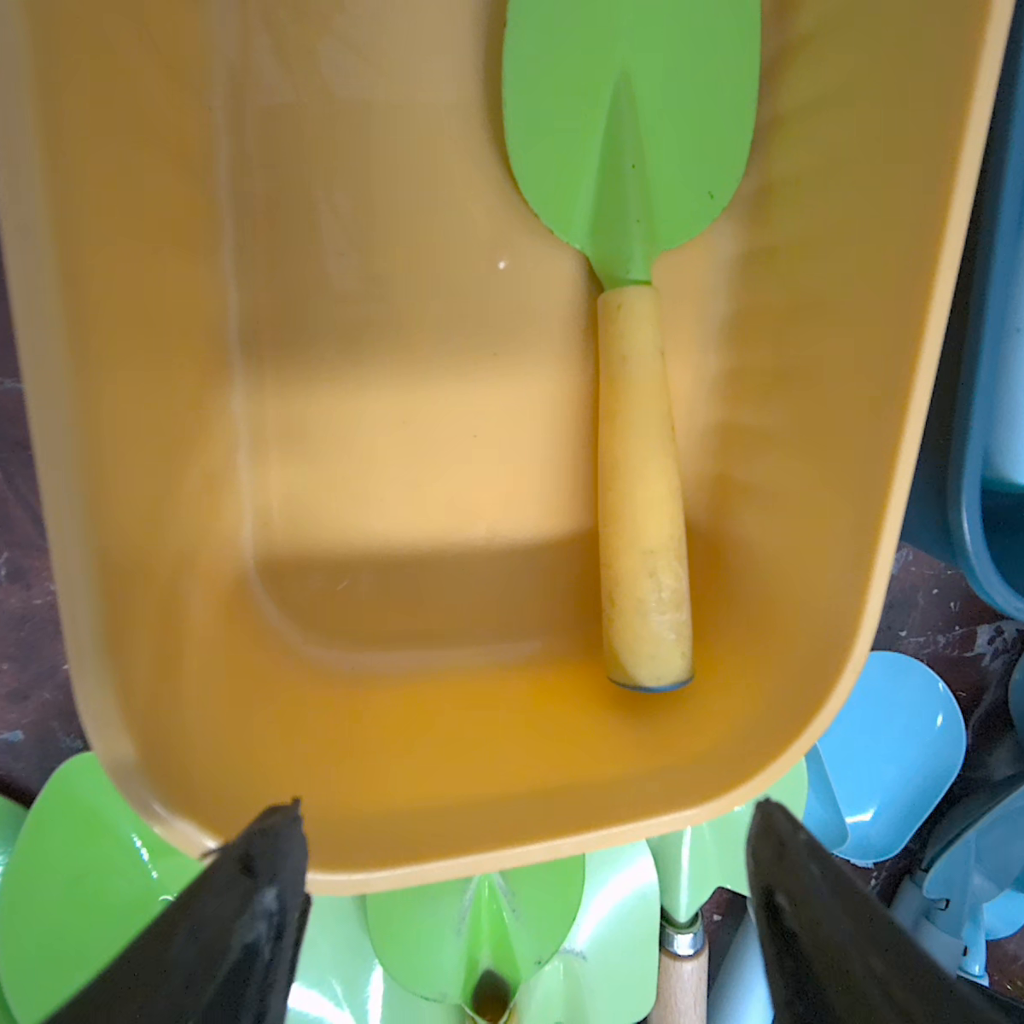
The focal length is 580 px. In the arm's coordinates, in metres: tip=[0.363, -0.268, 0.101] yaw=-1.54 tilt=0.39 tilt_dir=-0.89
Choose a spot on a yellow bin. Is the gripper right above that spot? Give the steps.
Yellow bin: pixel (307, 311)
Spot straight below the gripper: (437, 622)
Error right in the image ~ -0.029 m
Error up in the image ~ 0.083 m
Image right, in the arm's axes = (cos(yaw), sin(yaw)) = (cos(-1.54), sin(-1.54)) = (0.031, -1.000)
Image up, in the arm's axes = (-sin(yaw), cos(yaw)) = (1.000, 0.031)
Move = error right * image right + error up * image up = -0.029 * (0.031, -1.000) + 0.083 * (1.000, 0.031) = (0.082, 0.032) m
Target = tip + move = (0.363, -0.268) + (0.082, 0.032) = (0.445, -0.236) m
Distance to move = sqrt(0.082**2 + 0.032**2) = 0.088 m
Lined up (within 0.02 m)? 0.088 >= 0.02, so no
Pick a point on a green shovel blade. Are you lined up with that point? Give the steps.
Green shovel blade: pixel (631, 79)
Spot straight below the gripper: (437, 622)
Error right in the image ~ 0.053 m
Error up in the image ~ 0.136 m
Image right, in the arm's axes = (cos(yaw), sin(yaw)) = (cos(-1.54), sin(-1.54)) = (0.031, -1.000)
Image up, in the arm's axes = (-sin(yaw), cos(yaw)) = (1.000, 0.031)
Move = error right * image right + error up * image up = 0.053 * (0.031, -1.000) + 0.136 * (1.000, 0.031) = (0.138, -0.049) m
Target = tip + move = (0.363, -0.268) + (0.138, -0.049) = (0.501, -0.317) m
Distance to move = sqrt(0.138**2 + (-0.049)**2) = 0.146 m
Lined up (within 0.02 m)? 0.146 >= 0.02, so no
